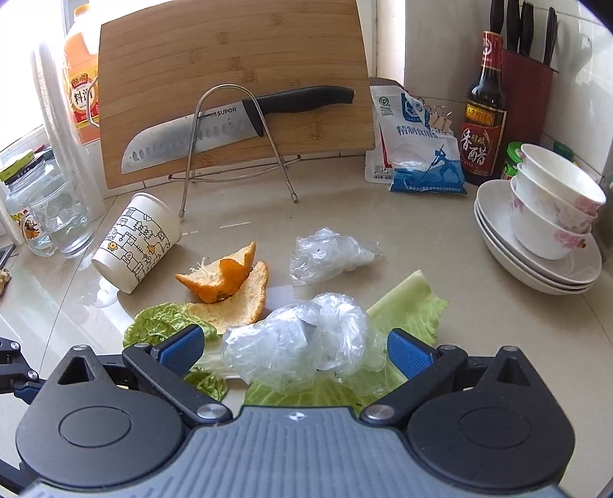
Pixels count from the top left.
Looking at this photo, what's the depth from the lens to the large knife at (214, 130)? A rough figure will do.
~30 cm
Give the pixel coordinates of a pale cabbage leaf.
(405, 306)
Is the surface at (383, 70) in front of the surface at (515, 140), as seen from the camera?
no
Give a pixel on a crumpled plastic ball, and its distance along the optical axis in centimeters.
(291, 336), 12 cm
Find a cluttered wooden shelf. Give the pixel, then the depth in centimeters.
cluttered wooden shelf not found
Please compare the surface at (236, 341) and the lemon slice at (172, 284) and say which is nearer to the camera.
not found
